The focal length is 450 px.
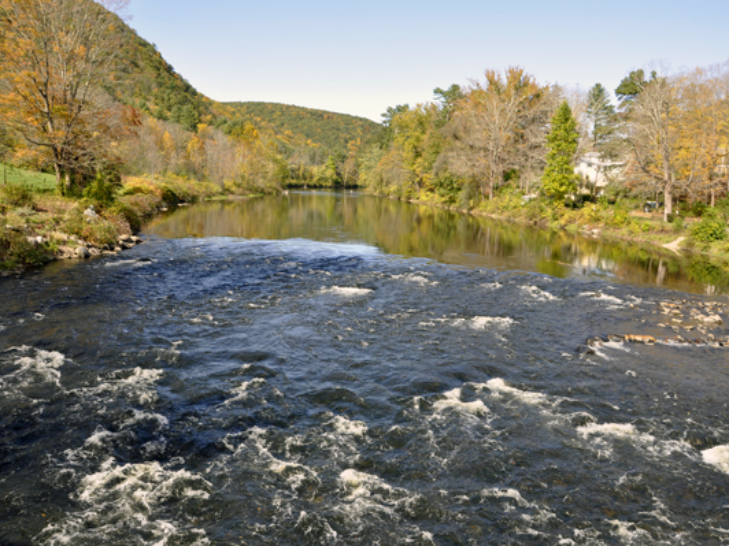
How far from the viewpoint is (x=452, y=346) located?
44.1 feet

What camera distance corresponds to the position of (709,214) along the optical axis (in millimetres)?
33681

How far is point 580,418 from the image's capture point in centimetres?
953

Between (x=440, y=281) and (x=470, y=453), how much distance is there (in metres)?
14.3

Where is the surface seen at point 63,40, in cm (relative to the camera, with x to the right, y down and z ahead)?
(-1914, -1482, 2880)

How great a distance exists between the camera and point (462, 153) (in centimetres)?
6357

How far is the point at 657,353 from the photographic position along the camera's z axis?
13.4 m

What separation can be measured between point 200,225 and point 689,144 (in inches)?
1749

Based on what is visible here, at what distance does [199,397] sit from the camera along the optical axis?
9874 mm

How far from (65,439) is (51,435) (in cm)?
33

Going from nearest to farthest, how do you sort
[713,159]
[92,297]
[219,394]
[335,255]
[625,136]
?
1. [219,394]
2. [92,297]
3. [335,255]
4. [713,159]
5. [625,136]

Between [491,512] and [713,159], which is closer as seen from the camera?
[491,512]

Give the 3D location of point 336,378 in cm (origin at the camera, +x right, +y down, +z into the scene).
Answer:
(-69, 261, 1114)

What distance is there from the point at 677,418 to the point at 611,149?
5718cm

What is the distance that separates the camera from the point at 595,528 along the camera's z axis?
6.53m

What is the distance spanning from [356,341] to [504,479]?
22.1 ft

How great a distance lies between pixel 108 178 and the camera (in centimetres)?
4297

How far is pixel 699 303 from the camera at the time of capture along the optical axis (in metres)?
19.1

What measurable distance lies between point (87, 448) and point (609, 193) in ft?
180

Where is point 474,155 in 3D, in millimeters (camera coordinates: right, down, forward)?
(15322, -16336, 62408)

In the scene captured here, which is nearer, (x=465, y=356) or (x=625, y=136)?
(x=465, y=356)

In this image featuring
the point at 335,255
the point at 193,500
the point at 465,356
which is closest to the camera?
the point at 193,500

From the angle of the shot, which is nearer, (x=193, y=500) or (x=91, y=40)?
(x=193, y=500)
